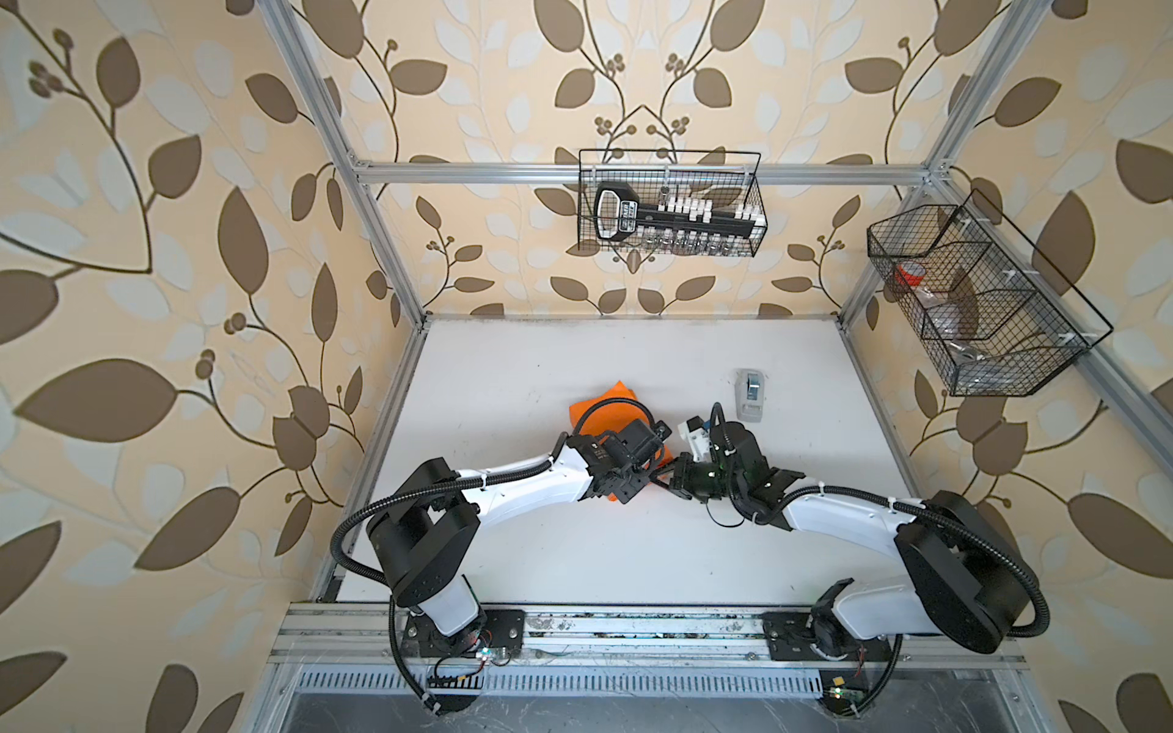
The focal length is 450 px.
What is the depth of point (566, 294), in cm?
120.7
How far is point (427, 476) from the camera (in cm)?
47.2
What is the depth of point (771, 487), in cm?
66.2
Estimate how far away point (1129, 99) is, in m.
0.597
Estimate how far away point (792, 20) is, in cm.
74.6
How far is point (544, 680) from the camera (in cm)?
72.0
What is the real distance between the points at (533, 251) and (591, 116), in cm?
34.3
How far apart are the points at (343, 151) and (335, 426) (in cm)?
55.2
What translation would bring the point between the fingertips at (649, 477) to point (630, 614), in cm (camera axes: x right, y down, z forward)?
-4.0, 22.3, -6.7
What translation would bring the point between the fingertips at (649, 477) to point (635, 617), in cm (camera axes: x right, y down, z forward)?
-3.0, 22.6, -6.9
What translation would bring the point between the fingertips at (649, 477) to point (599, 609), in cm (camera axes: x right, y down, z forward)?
-9.4, 21.5, -6.6
